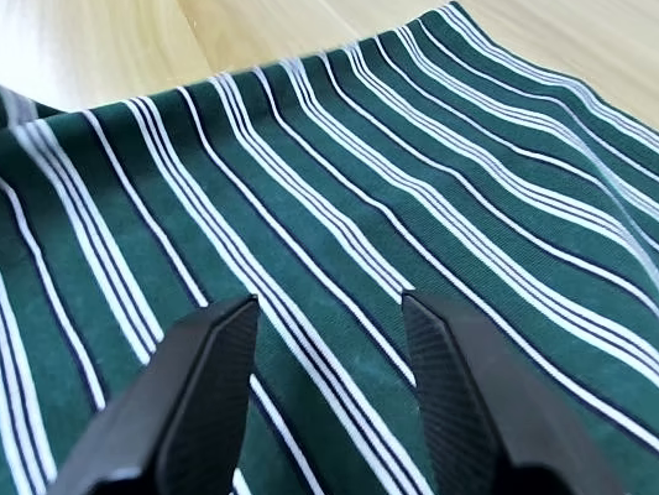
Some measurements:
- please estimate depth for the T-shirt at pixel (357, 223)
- 143 mm
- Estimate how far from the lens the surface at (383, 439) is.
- 102 mm
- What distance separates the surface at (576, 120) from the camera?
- 171 mm
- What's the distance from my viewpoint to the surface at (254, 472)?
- 99 mm
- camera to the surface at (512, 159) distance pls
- 159 mm
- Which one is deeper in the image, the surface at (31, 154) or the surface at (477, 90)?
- the surface at (477, 90)
